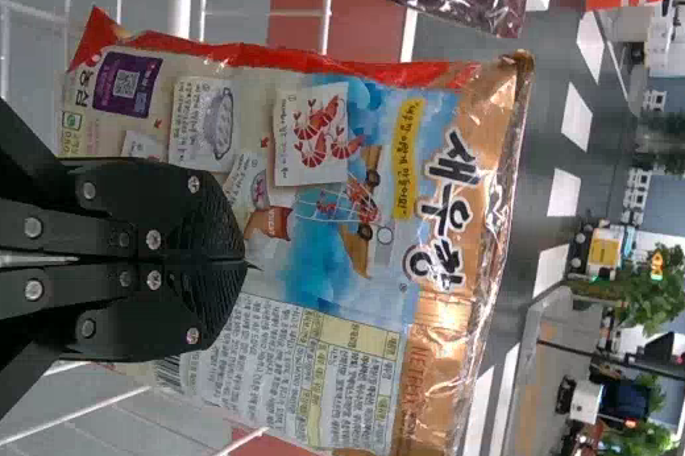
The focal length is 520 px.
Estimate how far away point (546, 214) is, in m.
5.366
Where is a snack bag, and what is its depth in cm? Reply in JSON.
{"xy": [366, 174], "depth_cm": 19.0}
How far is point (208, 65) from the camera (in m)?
0.209
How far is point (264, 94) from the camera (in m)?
0.202
